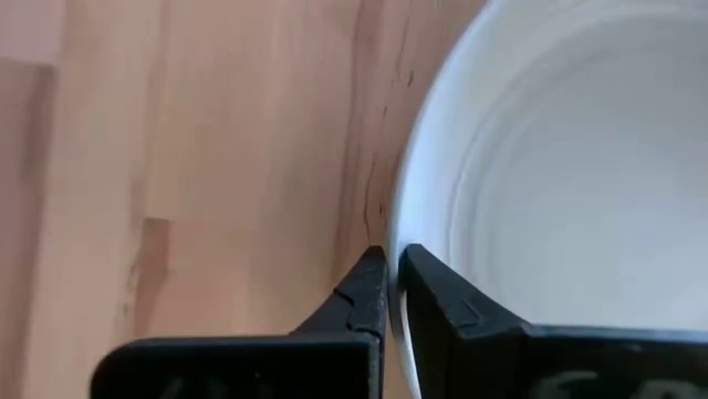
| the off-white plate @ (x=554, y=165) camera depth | 14.0 cm. |
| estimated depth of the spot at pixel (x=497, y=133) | 13.8 cm. |
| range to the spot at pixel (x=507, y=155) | 13.9 cm. |
